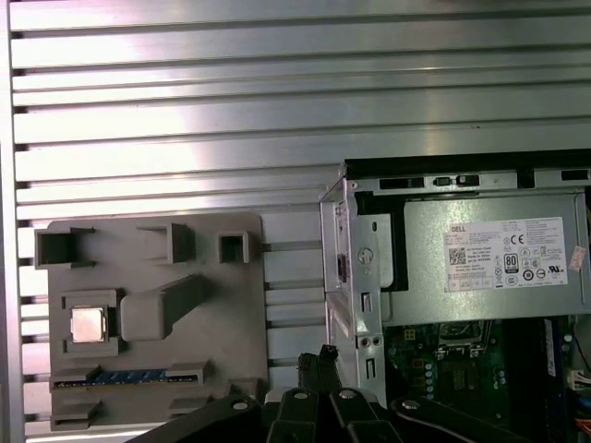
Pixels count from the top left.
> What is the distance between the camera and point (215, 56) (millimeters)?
389
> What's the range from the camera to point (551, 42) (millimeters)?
395
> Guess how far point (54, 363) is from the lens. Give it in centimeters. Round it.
37
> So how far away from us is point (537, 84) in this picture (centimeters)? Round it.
39
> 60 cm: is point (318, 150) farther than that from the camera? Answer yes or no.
no
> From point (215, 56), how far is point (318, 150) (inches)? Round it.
6
